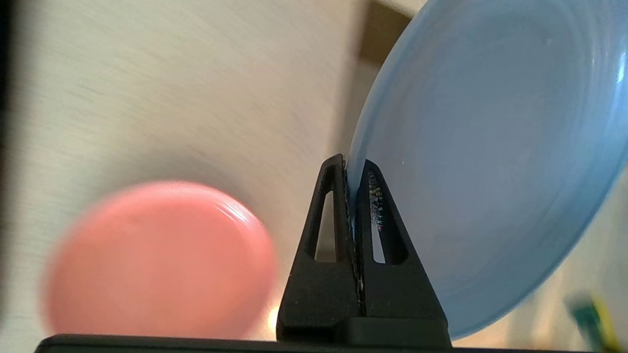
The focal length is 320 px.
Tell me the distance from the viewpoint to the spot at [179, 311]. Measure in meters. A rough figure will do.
About 0.32 m.

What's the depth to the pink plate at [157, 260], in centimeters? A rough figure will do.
About 31 cm.

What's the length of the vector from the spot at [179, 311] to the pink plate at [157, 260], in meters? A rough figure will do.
About 0.06 m.

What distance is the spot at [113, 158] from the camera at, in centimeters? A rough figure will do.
About 29 cm.

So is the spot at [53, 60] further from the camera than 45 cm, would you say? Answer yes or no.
No.

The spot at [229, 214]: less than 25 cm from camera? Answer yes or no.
No.

